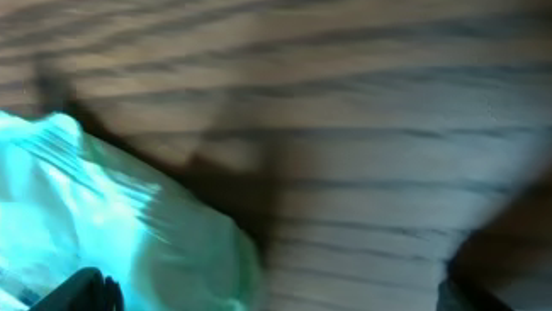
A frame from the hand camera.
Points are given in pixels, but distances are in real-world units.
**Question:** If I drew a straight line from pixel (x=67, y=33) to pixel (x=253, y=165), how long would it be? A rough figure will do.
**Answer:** 47 mm

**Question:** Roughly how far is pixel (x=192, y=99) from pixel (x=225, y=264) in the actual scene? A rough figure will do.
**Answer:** 32 mm

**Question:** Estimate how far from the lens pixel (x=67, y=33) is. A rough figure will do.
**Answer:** 112 mm

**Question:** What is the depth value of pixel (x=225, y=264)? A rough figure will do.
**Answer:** 110 mm

